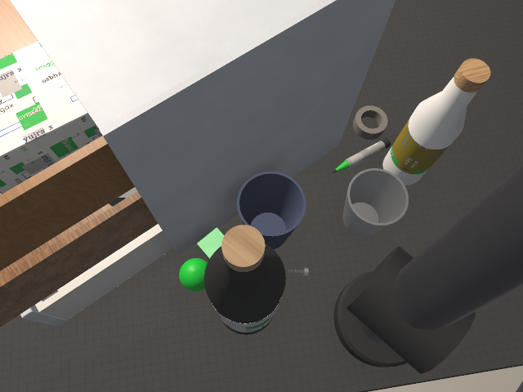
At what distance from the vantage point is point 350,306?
464mm

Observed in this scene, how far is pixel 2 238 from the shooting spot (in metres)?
0.34

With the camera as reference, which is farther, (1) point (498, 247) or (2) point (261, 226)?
(2) point (261, 226)

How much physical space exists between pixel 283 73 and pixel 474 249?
20.9cm

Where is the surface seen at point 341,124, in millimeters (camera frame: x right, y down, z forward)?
(108, -97, 603)

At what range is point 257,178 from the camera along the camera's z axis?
538 mm

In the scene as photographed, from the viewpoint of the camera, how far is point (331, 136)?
24.36 inches

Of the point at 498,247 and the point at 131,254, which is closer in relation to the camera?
the point at 498,247

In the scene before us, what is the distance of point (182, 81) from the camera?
1.038 feet

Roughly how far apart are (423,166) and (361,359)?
262 mm

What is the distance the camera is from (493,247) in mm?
315

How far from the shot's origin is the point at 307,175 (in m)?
0.66

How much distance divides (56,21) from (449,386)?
123.8 centimetres

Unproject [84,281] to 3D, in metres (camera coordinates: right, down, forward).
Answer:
(-0.201, 0.097, 0.507)

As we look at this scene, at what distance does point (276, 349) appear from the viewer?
569mm

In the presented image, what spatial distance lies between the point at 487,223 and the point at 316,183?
1.143 ft

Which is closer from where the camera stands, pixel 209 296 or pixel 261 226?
pixel 209 296
